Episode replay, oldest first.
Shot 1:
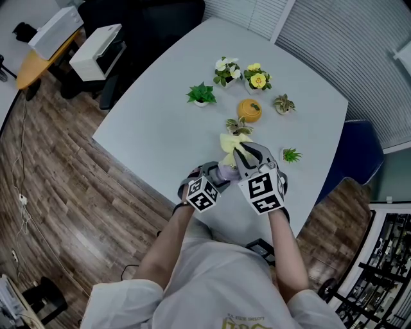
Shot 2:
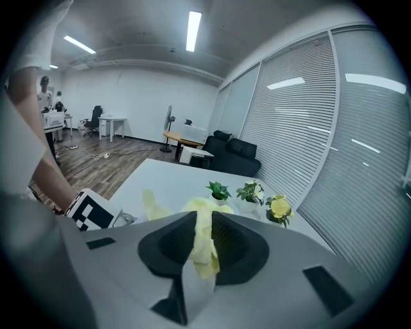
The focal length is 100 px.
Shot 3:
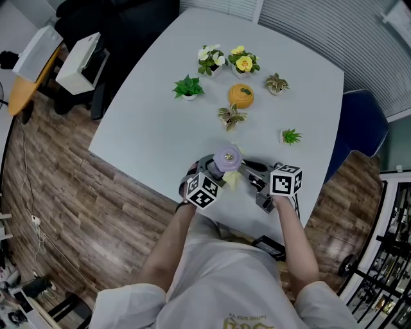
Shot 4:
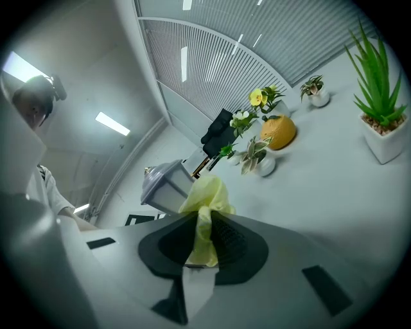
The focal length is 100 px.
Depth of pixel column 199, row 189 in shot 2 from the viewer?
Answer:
The distance between the camera and pixel column 199, row 189 in shot 2 comes out to 1.5 feet.
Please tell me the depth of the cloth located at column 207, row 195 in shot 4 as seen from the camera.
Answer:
Measured from the camera, the cloth located at column 207, row 195 in shot 4 is 0.4 feet away.
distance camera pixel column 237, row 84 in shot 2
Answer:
The camera sees pixel column 237, row 84 in shot 2 at a depth of 5.6 feet.
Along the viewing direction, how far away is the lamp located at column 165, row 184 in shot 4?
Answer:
The lamp located at column 165, row 184 in shot 4 is at a depth of 0.3 feet.
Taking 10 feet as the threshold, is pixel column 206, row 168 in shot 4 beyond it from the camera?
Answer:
No.
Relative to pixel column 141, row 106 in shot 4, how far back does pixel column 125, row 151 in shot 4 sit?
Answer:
Relative to pixel column 141, row 106 in shot 4, pixel column 125, row 151 in shot 4 is further back by 2.1 feet.
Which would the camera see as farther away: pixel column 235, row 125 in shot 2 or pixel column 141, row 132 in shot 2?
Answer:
Depth comparison of pixel column 235, row 125 in shot 2 and pixel column 141, row 132 in shot 2: the farther is pixel column 141, row 132 in shot 2.
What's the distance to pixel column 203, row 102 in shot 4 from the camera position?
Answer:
From where the picture was taken, pixel column 203, row 102 in shot 4 is about 4.0 feet away.
